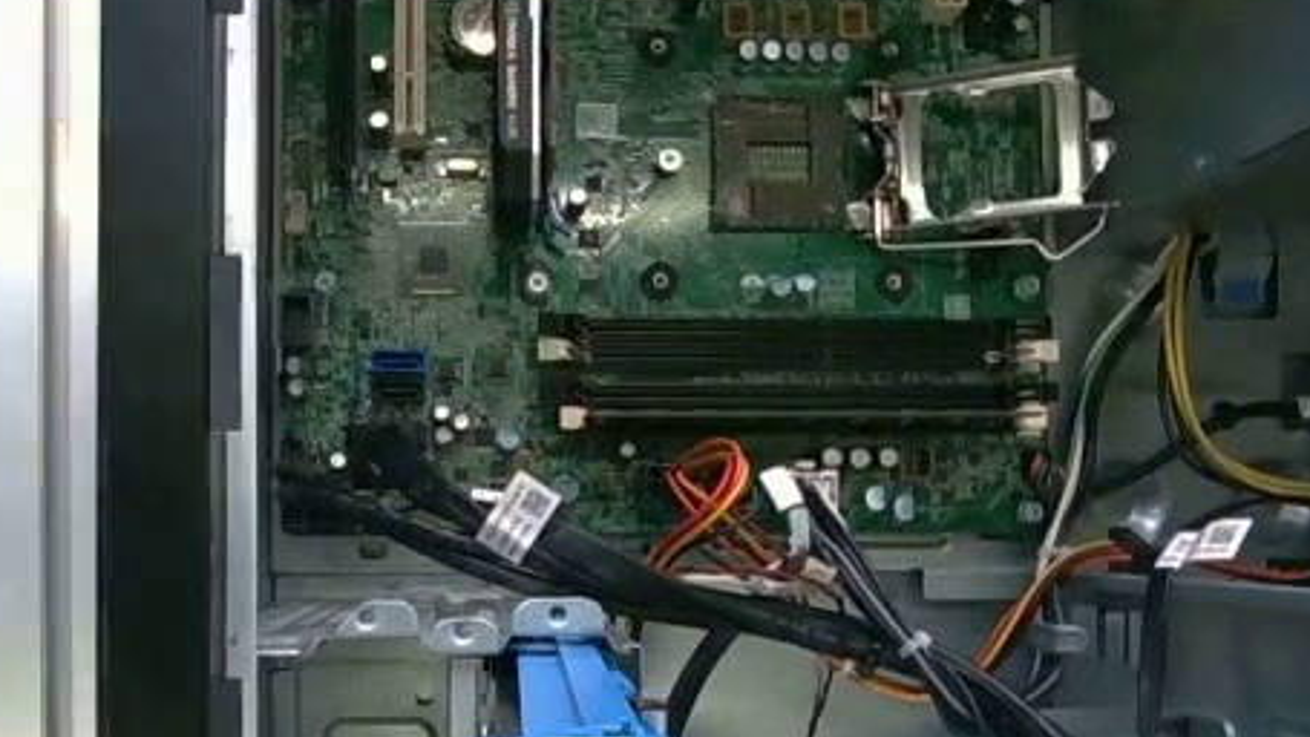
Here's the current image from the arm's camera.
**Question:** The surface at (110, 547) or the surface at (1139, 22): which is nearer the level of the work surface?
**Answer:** The surface at (1139, 22)

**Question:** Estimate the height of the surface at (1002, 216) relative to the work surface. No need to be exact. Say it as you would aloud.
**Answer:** Three centimetres

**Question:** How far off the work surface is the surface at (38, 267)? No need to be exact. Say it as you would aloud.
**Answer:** Zero centimetres

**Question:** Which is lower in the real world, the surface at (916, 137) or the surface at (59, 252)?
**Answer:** The surface at (59, 252)

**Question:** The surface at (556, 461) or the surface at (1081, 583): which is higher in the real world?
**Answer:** The surface at (1081, 583)

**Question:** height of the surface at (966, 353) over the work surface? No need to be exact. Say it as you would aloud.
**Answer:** Two centimetres

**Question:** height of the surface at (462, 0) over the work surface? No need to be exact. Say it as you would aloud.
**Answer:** Two centimetres

